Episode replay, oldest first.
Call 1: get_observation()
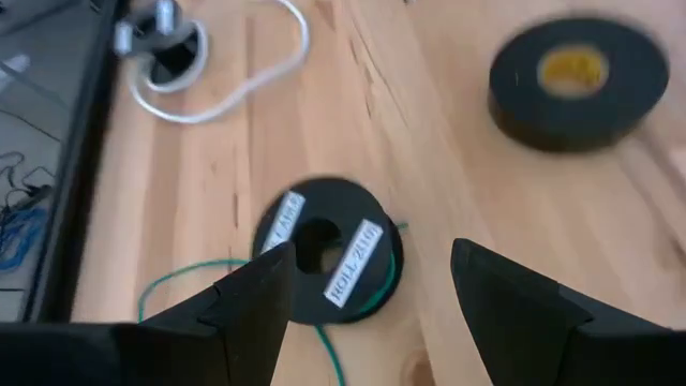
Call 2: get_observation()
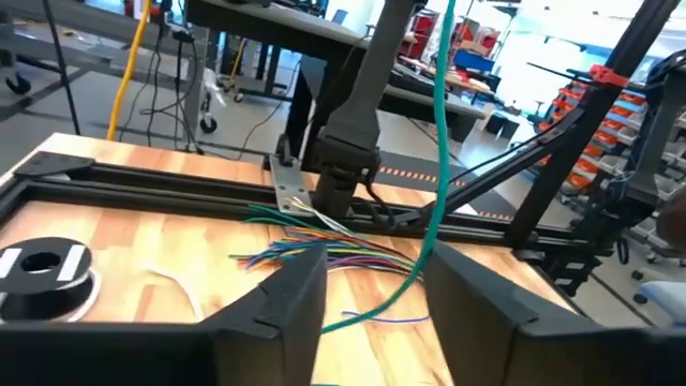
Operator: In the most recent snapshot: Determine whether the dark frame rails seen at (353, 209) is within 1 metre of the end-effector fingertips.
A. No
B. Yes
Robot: B
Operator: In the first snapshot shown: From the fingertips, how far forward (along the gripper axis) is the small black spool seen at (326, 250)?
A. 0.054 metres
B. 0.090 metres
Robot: A
